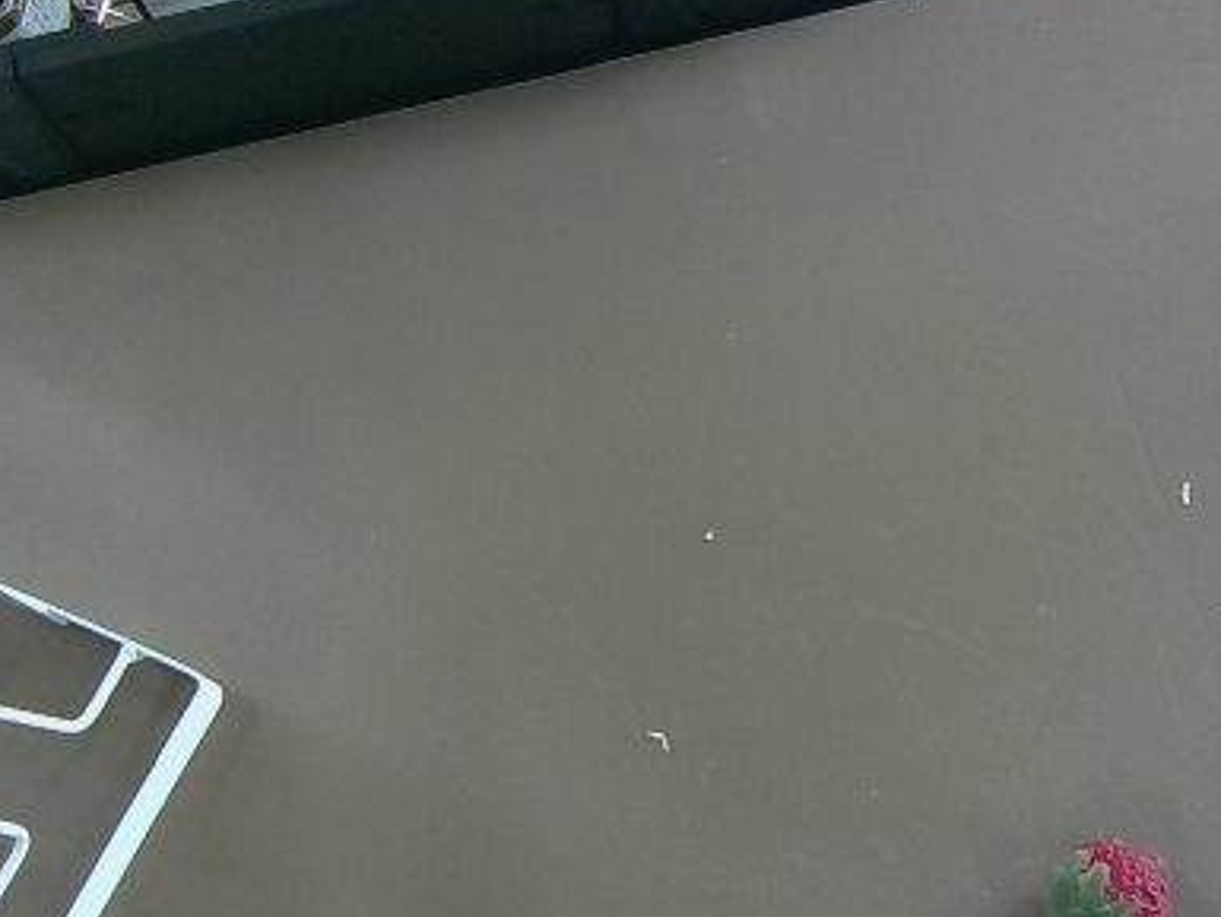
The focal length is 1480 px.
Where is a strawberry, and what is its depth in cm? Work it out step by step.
Position in the image: (1114, 886)
Edge pixels: (1051, 901), (1168, 901)
Span in the image = 1168 - 1051 = 117 px
Physical span ≈ 3.0 cm
Depth = focal length * physical span / span in the image = 1480 * 3.0 / 117 = 37.9 cm
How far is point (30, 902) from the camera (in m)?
0.408
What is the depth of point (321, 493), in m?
0.453
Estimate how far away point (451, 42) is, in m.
0.486
